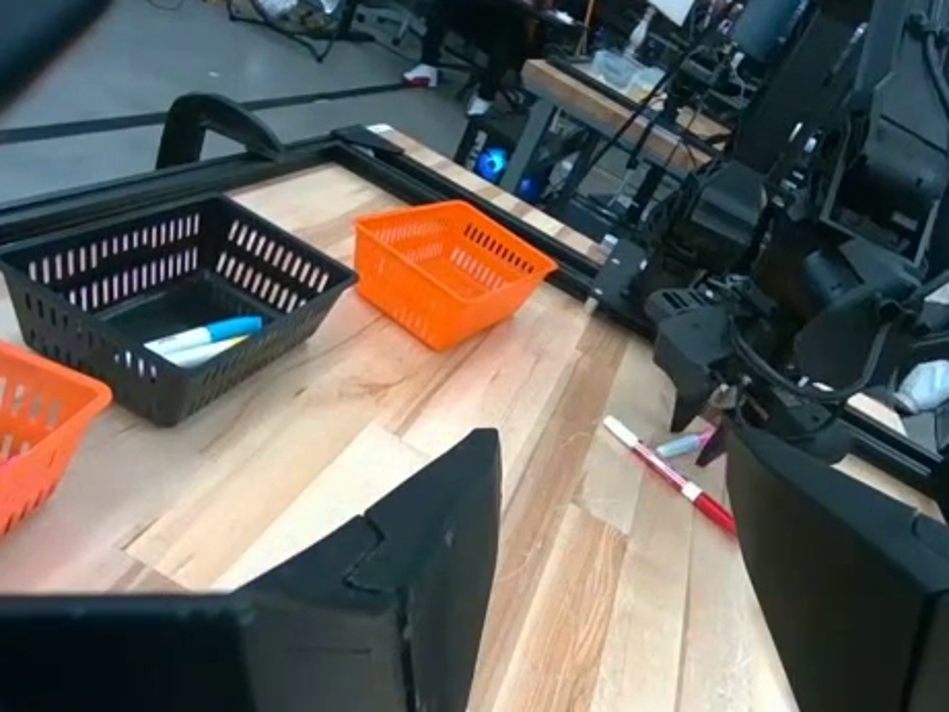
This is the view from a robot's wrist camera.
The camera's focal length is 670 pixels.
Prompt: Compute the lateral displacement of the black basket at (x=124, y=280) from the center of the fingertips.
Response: left: 10.3 in

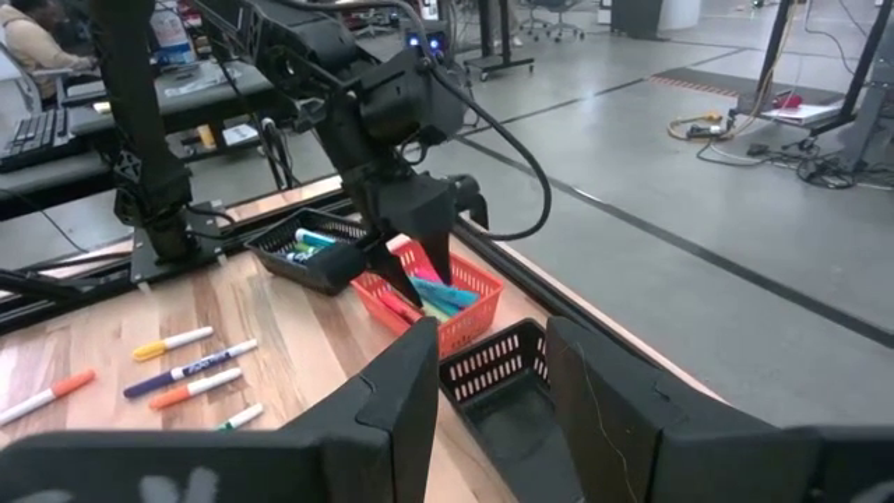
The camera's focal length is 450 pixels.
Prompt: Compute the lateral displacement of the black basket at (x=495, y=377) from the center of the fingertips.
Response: right: 1.3 in

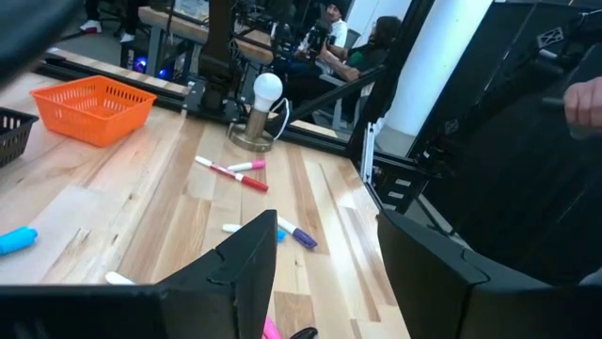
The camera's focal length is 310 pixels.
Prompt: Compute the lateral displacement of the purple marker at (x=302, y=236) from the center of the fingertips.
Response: left: 0.5 in

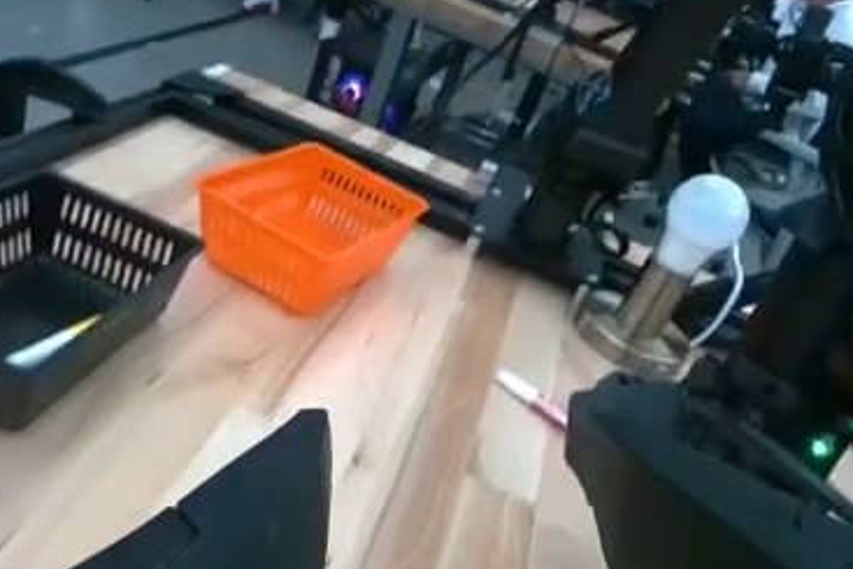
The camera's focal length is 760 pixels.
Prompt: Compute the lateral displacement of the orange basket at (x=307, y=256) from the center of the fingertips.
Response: left: 2.6 in

